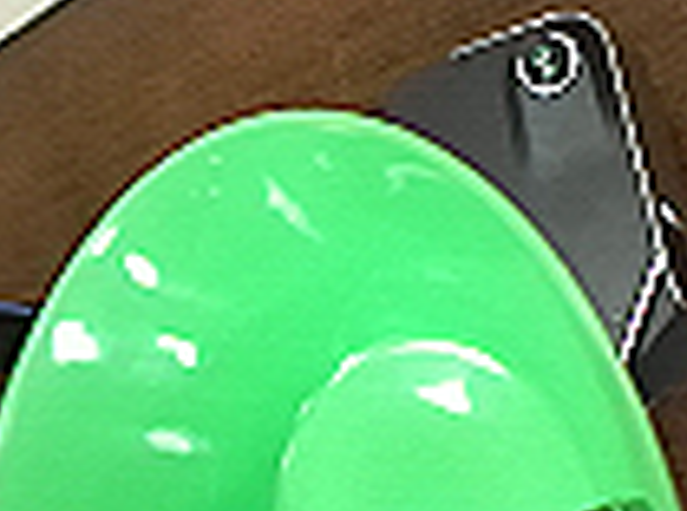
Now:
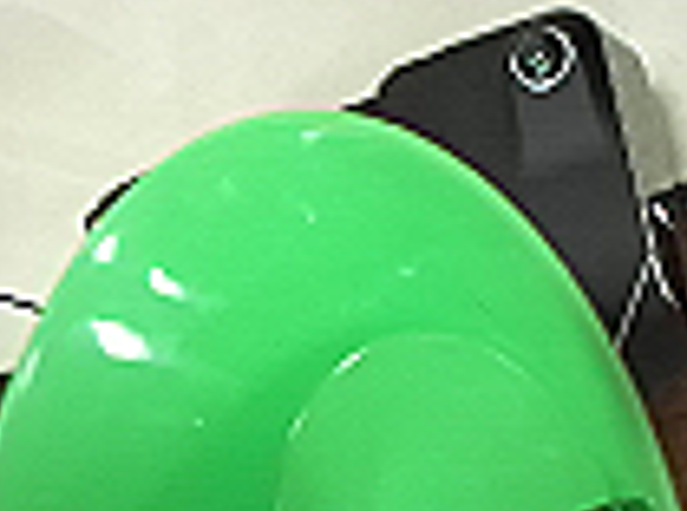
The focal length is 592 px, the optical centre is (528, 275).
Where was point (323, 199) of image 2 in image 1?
moved
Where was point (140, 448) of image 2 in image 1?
out of view
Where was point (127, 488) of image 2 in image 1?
out of view
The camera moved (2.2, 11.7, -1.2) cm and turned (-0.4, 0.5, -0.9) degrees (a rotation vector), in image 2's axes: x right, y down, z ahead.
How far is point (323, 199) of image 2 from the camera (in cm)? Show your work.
Match in image 1: it moved, so can't triangulate
Depth ~ 18.1 cm
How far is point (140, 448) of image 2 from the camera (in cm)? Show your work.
Match in image 1: out of view, so can't triangulate
Depth ~ 18.3 cm
